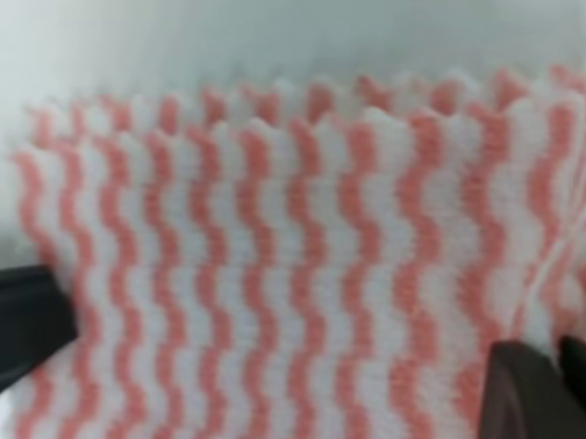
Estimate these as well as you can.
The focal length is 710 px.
The distance between the lens and the spot at (1,28) is 22 centimeters.
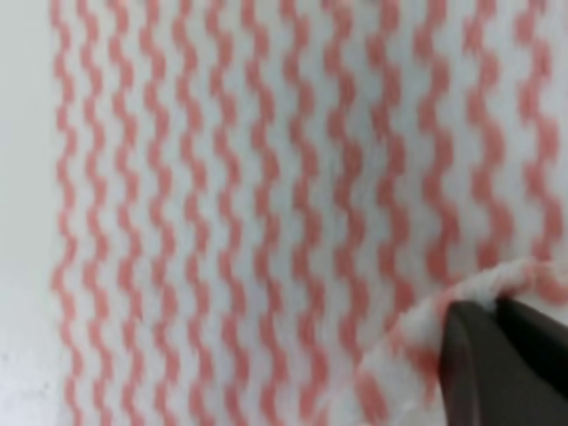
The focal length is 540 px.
The distance between the lens and the spot at (208,15) is 19 centimeters.
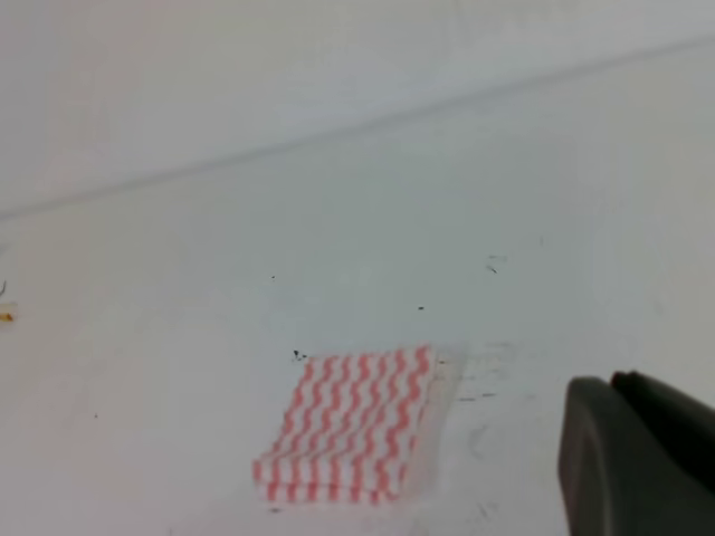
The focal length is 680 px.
The distance between the lens and the spot at (683,39) is 63 centimeters.
